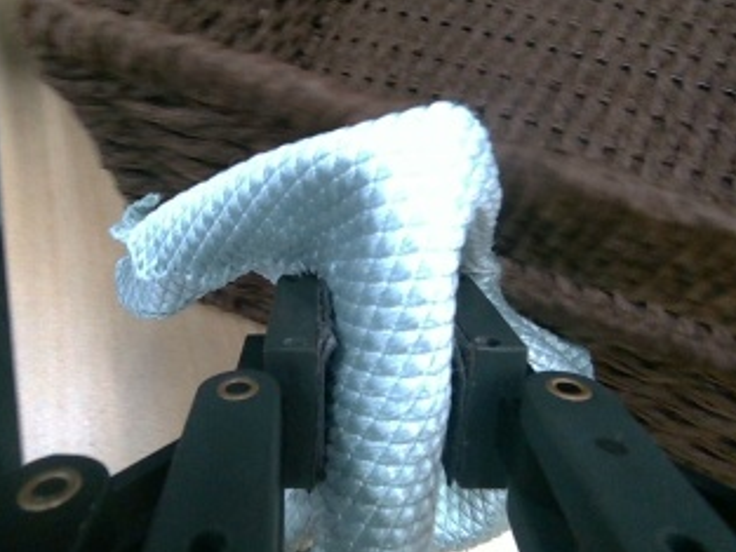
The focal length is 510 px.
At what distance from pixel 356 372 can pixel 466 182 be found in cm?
3.2

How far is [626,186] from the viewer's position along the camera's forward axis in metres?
0.095

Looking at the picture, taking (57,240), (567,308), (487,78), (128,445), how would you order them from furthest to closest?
(487,78) → (57,240) → (128,445) → (567,308)

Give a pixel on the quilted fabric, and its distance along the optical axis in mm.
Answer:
[393,337], 74 mm

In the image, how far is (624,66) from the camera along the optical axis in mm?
265

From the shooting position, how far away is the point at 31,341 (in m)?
0.182

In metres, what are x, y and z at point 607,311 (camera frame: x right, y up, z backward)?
(0.054, -0.008, -0.119)

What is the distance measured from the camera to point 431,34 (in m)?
0.267

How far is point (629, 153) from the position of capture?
0.240 meters

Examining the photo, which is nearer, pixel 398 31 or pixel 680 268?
pixel 680 268

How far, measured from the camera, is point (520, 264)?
0.099 metres

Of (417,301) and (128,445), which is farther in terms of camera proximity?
(128,445)

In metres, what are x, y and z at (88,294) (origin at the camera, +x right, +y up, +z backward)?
(-0.110, -0.007, -0.192)

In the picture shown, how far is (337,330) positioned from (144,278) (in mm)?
42

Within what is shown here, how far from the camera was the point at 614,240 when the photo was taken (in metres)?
0.103

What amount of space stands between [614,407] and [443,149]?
4.1cm

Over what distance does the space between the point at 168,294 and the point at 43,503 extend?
5.1 centimetres

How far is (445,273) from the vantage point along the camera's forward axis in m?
0.075
